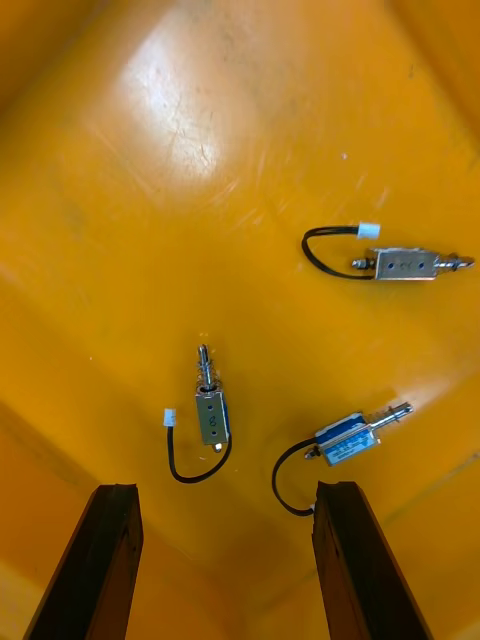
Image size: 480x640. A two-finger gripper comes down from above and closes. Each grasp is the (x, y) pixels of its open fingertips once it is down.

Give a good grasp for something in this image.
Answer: [[303, 478], [383, 379]]

